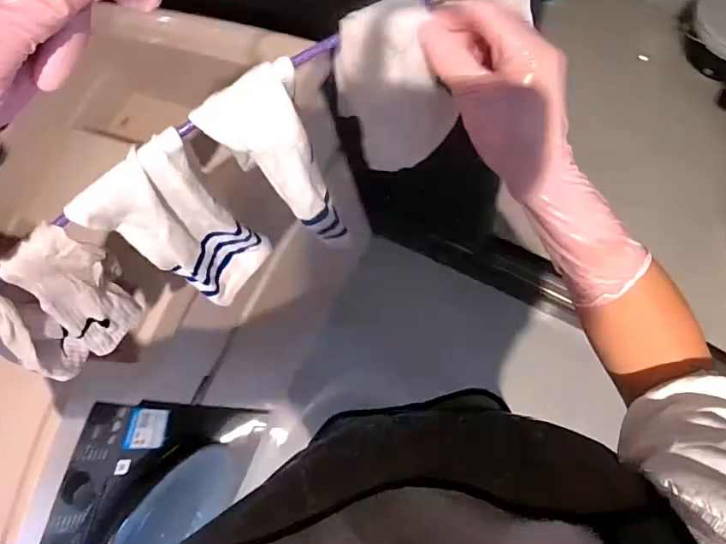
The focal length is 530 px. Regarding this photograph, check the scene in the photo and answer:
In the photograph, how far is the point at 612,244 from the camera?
29.0 cm

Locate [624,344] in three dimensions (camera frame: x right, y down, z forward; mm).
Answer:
(172, 45, 312)

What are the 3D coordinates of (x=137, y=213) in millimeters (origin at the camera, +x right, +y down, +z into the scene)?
(-130, -36, 283)

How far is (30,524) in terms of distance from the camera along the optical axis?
1.620 ft

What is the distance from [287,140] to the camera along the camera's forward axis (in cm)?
28.4

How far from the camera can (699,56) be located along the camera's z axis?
153.9 cm

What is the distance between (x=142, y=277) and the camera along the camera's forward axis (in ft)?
2.118

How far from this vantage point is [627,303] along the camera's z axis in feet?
0.992

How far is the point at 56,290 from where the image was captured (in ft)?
0.941

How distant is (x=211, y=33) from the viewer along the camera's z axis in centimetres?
84.5

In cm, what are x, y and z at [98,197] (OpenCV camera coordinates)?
(-14.2, -4.3, 25.6)

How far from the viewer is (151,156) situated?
25.6cm
